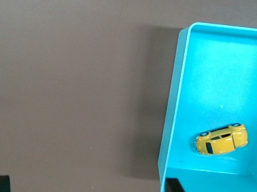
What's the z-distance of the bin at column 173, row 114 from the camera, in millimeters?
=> 454mm
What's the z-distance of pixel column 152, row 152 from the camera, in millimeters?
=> 586mm
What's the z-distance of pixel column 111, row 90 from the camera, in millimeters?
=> 547mm
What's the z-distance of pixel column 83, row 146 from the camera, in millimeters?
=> 574mm
